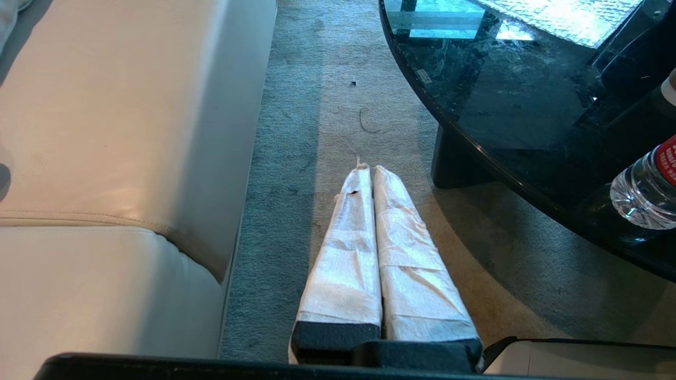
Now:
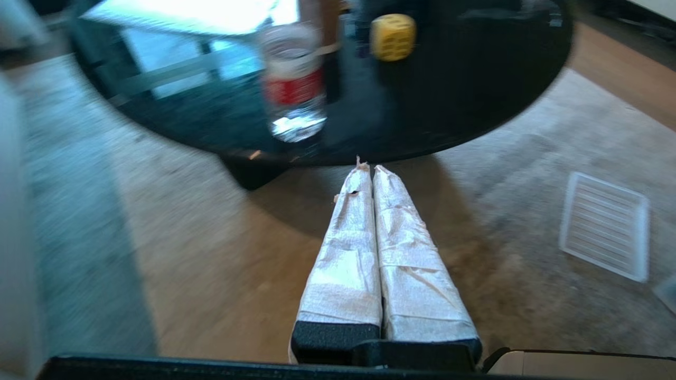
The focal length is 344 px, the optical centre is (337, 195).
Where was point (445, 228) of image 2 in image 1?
[559, 310]
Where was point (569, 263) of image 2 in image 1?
out of view
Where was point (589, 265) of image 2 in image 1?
out of view
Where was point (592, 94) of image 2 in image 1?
out of view
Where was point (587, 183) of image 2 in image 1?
out of view
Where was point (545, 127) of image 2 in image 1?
out of view
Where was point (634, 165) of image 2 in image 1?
out of view
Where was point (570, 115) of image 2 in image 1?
out of view
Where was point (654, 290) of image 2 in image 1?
out of view
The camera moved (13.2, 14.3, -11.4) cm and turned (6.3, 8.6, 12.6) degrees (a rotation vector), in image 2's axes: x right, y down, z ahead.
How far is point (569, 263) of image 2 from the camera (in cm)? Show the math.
Same point in image 1: out of view, so can't triangulate
Estimated depth ≈ 80.1 cm
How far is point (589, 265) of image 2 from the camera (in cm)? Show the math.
Same point in image 1: out of view, so can't triangulate
Estimated depth ≈ 79.5 cm
